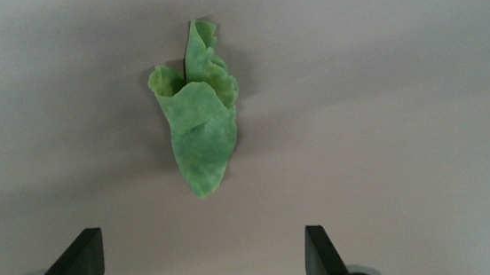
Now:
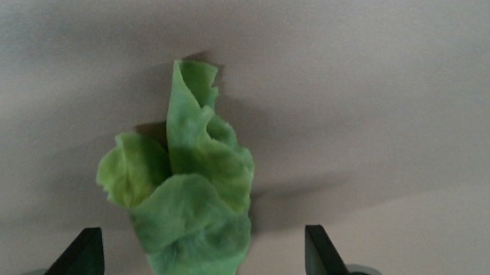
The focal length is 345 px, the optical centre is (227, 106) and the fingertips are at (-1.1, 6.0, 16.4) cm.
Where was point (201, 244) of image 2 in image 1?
[206, 134]
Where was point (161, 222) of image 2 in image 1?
[183, 111]
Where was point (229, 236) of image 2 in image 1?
[223, 131]
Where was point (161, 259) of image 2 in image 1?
[180, 144]
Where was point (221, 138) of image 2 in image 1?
[218, 65]
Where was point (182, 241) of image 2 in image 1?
[194, 130]
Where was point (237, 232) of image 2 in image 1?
[228, 130]
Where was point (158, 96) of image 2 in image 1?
[178, 43]
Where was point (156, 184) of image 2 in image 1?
[181, 87]
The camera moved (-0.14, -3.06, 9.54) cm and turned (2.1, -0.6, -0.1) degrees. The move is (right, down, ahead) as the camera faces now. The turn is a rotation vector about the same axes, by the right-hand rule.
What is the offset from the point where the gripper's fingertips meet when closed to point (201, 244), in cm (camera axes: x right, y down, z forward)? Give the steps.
Match in image 1: (206, 134)
Lens distortion: small
Corrected for the turn = (206, 134) rotated by (-2.1, 0.6, 0.1) degrees = (209, 147)
Disparity in y = 147 - 244 = -97 px
Pixels from centre = 147 - 106 = 41 px
Depth = (focal length * move down - pixels from centre * move ahead) / disparity = (345 * (-3.06) - 41 * 9.54) / (-97) = (-1055.7 - 391.14) / (-97) = -1446.84 / (-97) = 14.9 cm
Right of the camera = (x - centre x) * depth / focal length = (201 - 227) * 14.9 / 345 = -1.1 cm
Down from the camera = (y - centre y) * depth / focal length = (244 - 106) * 14.9 / 345 = 6.0 cm
From the fingertips = (right, down, depth) - fingertips = (-1.1, 6.0, 14.9) - (-1.1, 6.0, 16.4) = (0.0, 0.0, -1.5) cm
Would closing now pinch that exact spot? yes
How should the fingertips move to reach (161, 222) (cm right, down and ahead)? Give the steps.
Match in image 1: (183, 111)
Lens distortion: small
Corrected for the turn = (183, 111) rotated by (-2.1, 0.6, 0.1) degrees = (187, 124)
Disparity in y = 124 - 222 = -98 px
Pixels from centre = 124 - 106 = 18 px
Depth = (focal length * move down - pixels from centre * move ahead) / disparity = (345 * (-3.06) - 18 * 9.54) / (-98) = (-1055.7 - 171.72) / (-98) = -1227.42 / (-98) = 12.5 cm
Right of the camera = (x - centre x) * depth / focal length = (161 - 227) * 12.5 / 345 = -2.4 cm
Down from the camera = (y - centre y) * depth / focal length = (222 - 106) * 12.5 / 345 = 4.2 cm
From the fingertips = (right, down, depth) - fingertips = (-2.4, 4.2, 12.5) - (-1.1, 6.0, 16.4) = (-1.3, -1.8, -3.9) cm
Would closing now pinch that exact spot? no
